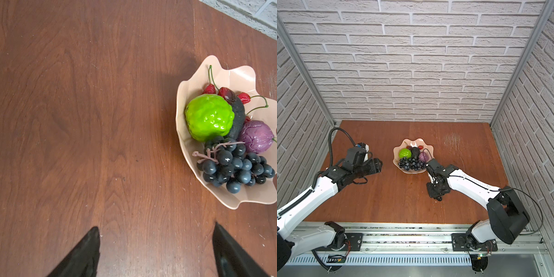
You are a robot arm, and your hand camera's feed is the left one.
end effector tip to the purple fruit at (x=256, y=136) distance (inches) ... 11
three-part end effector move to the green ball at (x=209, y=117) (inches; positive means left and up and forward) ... [-3, 0, 7]
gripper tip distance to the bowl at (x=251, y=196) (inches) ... 9
